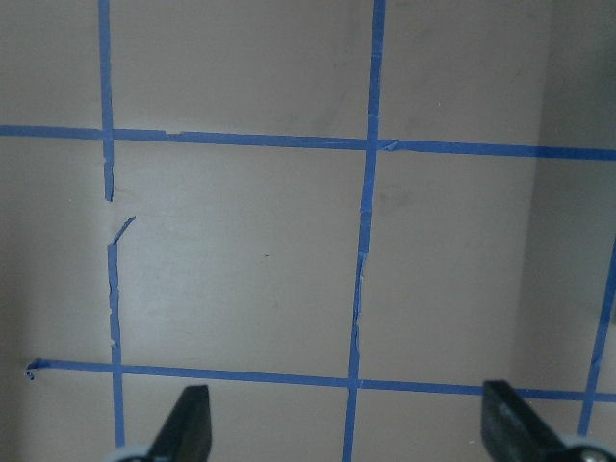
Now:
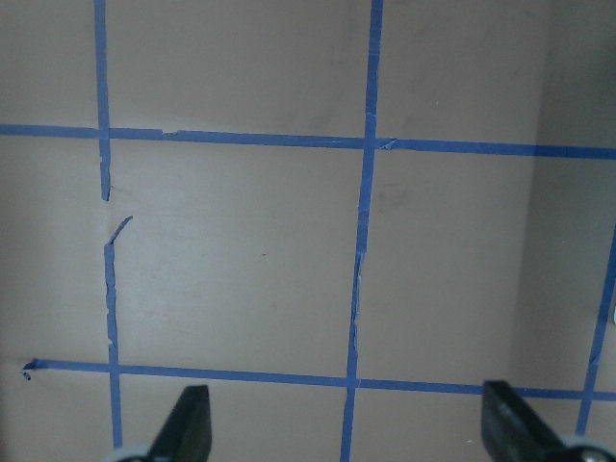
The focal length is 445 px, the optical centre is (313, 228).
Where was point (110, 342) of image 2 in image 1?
[113, 342]
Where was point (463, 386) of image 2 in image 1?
[465, 387]
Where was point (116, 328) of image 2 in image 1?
[119, 328]
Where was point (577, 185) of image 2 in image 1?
[578, 186]
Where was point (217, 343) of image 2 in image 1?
[219, 343]
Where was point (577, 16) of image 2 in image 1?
[579, 18]
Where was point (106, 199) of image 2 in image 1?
[109, 200]
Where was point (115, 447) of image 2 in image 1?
[118, 446]
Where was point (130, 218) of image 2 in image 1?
[133, 218]
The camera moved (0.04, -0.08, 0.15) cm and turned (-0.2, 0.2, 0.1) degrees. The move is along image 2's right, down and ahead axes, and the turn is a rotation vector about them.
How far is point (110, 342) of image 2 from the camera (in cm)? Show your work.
Match in image 1: (113, 342)
Lens distortion: small
Corrected for the turn = (113, 342) rotated by (0.2, -0.2, -0.1) degrees = (112, 341)
Disparity in x = 112 - 110 = 2 px, too small to triangulate
Depth by eye ~ 45.8 cm
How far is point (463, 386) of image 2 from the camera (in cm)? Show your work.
Match in image 1: (465, 387)
Lens distortion: small
Corrected for the turn = (465, 387) rotated by (0.2, -0.2, -0.1) degrees = (463, 385)
Disparity in y = 385 - 386 = -1 px, too small to triangulate
Depth by eye ~ 45.4 cm
